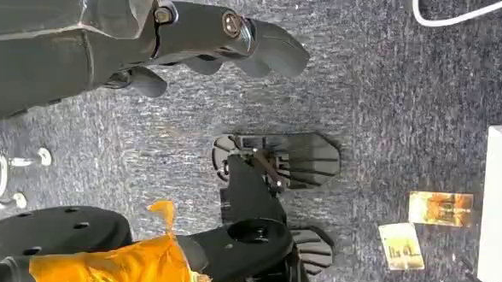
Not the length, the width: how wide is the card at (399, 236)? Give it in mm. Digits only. 56
